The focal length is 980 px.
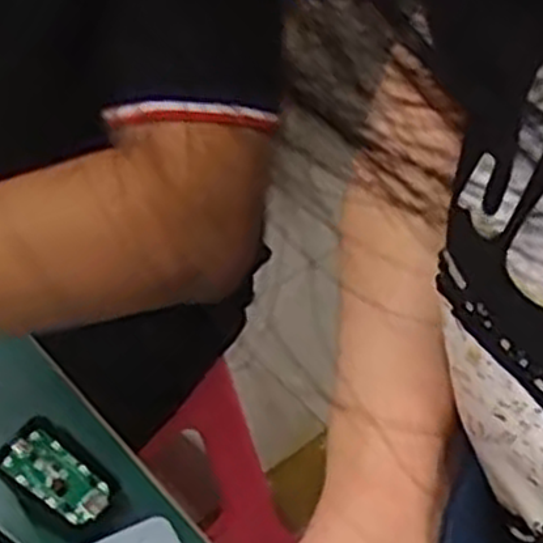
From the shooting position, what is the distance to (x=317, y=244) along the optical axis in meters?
1.437

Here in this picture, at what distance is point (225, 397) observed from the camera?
42.45 inches

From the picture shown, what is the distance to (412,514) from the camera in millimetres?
312

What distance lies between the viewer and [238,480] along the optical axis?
115.5 centimetres

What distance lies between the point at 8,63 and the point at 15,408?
33.0 cm

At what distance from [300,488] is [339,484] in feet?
3.729

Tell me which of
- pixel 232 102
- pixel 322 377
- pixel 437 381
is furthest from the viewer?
pixel 322 377

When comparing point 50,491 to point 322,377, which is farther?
point 322,377

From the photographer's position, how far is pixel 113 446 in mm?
583

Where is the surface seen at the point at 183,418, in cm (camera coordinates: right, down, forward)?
(-9.2, 15.4, 102.1)

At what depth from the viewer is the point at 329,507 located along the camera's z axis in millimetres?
312

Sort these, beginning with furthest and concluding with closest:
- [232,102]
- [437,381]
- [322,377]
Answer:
[322,377] → [232,102] → [437,381]

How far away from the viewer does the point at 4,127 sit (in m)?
0.897

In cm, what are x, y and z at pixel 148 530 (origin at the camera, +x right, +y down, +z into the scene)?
(-7.1, 15.0, 55.9)

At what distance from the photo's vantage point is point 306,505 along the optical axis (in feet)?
4.688

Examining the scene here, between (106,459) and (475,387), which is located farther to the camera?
(106,459)

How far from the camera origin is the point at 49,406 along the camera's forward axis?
615 mm

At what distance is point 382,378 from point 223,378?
73.0 cm

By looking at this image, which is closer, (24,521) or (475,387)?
(475,387)

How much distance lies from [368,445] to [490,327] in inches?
2.70

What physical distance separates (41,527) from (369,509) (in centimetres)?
30.9

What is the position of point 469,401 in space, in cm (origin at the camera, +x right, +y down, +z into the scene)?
(6.2, 4.1, 30.2)

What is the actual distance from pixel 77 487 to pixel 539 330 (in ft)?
1.185
